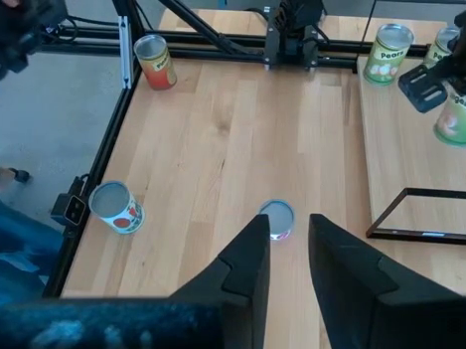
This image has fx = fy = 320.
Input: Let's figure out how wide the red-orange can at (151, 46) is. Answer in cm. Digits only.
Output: 6
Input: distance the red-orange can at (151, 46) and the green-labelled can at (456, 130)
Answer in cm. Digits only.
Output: 61
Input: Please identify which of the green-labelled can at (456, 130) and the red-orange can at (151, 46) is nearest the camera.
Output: green-labelled can
